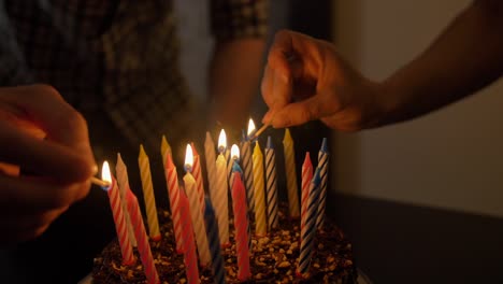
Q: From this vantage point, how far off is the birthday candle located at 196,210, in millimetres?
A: approximately 358 millimetres
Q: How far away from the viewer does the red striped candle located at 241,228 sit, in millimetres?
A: approximately 357 millimetres
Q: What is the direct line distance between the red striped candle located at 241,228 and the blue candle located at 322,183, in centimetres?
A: approximately 5.2 centimetres
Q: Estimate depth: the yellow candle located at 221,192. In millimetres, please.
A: approximately 382 millimetres
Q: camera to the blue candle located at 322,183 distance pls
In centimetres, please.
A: approximately 37.1 centimetres
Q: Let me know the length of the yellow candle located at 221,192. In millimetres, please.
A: approximately 64 millimetres
